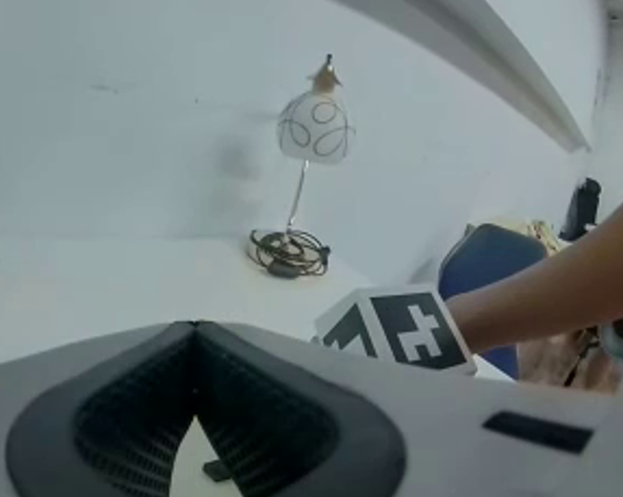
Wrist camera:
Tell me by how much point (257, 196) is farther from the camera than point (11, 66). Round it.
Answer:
43 cm, approximately.
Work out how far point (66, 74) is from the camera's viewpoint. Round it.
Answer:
Somewhere near 36 cm.
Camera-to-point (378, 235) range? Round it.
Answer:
About 112 cm from the camera.
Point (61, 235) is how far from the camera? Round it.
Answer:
Depth: 49 cm.
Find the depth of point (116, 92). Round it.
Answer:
Depth: 43 cm.
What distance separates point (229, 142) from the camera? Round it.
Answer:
Estimated at 61 cm.
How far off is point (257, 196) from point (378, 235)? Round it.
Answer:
Around 52 cm.
